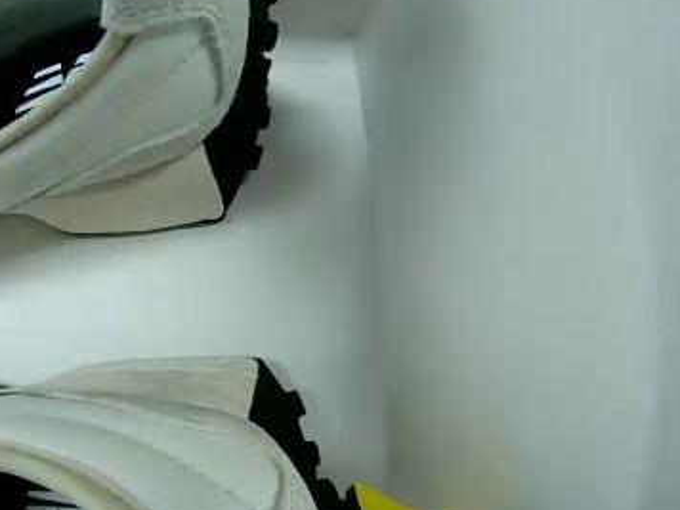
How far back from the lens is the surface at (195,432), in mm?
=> The z-distance from the camera to the surface at (195,432) is 78mm.
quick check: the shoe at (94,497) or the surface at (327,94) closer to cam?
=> The nearer to the camera, of the shoe at (94,497) and the surface at (327,94), is the shoe at (94,497).
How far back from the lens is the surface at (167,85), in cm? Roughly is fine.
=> From the viewpoint of this photo, the surface at (167,85) is 8cm away.
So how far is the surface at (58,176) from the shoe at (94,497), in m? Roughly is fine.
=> The direct distance between the surface at (58,176) and the shoe at (94,497) works out to 0.08m.
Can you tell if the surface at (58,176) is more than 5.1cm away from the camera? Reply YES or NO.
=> YES
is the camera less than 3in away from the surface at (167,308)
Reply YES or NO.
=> NO
